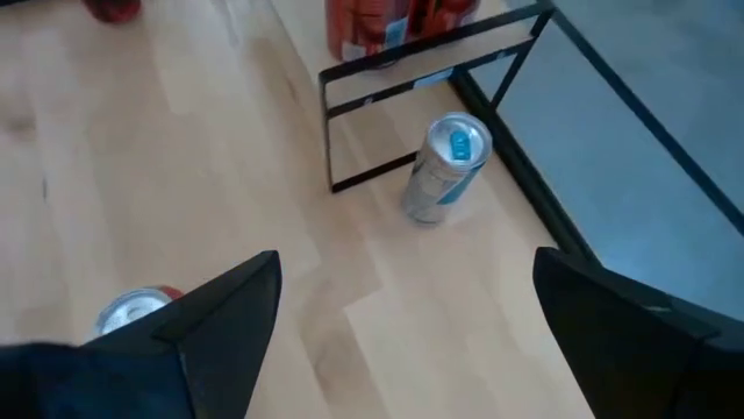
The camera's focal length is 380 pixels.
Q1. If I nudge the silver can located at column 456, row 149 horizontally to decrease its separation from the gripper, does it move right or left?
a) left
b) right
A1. a

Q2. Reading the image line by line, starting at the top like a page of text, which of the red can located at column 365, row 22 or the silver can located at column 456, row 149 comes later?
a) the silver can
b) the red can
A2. a

